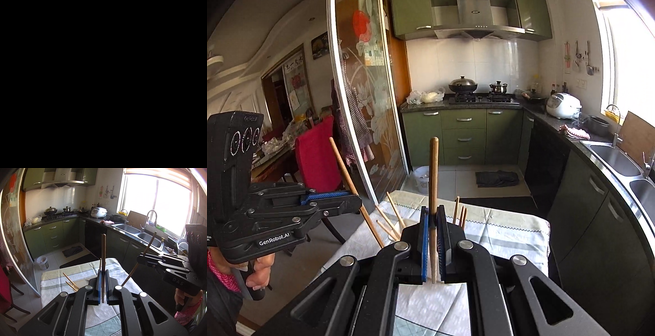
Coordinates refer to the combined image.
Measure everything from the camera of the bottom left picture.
Prompt: How do the cloth-covered table @ column 54, row 281 and the surface at column 64, row 191 compare, which is closer to the camera?
Response: cloth-covered table @ column 54, row 281

Prompt: Range to the surface at column 57, row 283 in feet? Digits only.
Response: 1.3

Prompt: the depth at the surface at column 47, row 206 in feet? Digits only.
Response: 4.3

Prompt: does the camera sit more than 10 ft from the surface at column 85, row 212
Response: no

Prompt: From where the camera stands, is the surface at column 58, row 282 or the surface at column 98, row 237 closer?
Response: surface at column 58, row 282

Prompt: Can you estimate how far the cloth-covered table @ column 54, row 281 is from the surface at column 58, row 282 in feet? Digits only.
Response: 0.1

